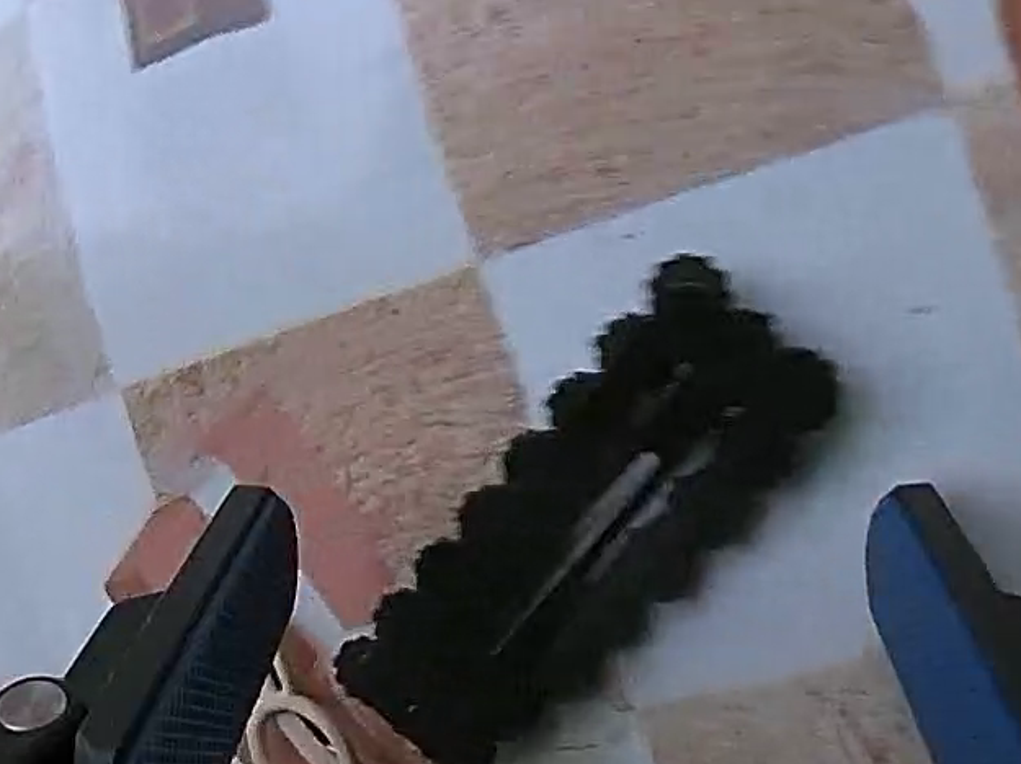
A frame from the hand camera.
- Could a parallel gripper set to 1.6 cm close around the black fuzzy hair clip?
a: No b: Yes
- a: No
